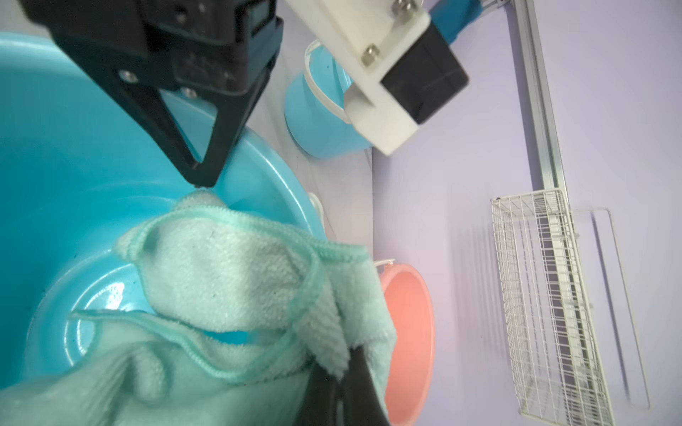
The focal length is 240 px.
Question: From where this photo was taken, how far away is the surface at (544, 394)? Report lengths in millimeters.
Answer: 402

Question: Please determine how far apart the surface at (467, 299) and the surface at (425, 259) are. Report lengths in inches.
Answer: 4.5

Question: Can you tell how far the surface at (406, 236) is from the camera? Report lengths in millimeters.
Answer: 620

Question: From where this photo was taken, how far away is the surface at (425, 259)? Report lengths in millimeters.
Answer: 579

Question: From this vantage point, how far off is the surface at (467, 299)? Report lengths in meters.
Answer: 0.508

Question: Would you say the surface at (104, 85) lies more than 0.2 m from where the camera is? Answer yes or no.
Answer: no

